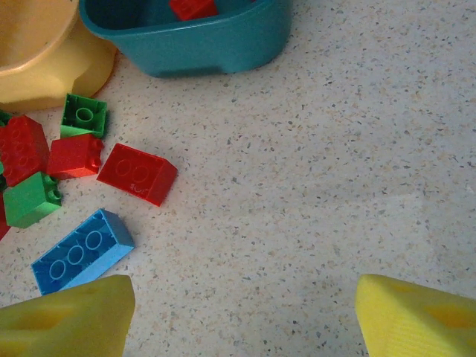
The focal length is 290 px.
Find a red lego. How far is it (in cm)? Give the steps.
Location: (137, 172)
Opposite edges: (107, 159), (170, 186)
Apparent size = √((170 - 107)² + (186 - 159)²) = 69 px
True size ≈ 5.2 cm
Distance = focal length · true size / apparent size = 290 · 5.2 / 69 = 21.9 cm
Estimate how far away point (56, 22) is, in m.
0.322
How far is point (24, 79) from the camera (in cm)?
22.4
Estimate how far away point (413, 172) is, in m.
0.183
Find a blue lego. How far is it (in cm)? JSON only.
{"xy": [101, 241], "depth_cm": 19.5}
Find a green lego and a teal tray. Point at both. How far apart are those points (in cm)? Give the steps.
Green lego: pixel (35, 197), depth ≈ 23.2 cm
Teal tray: pixel (239, 40), depth ≈ 19.6 cm
Offset across the image ≈ 19.6 cm
Depth offset = 23.2 - 19.6 = 3.6 cm
Straight-line distance = √(offset across the image² + depth offset²) = √(19.6² + 3.6²) = 19.9 cm
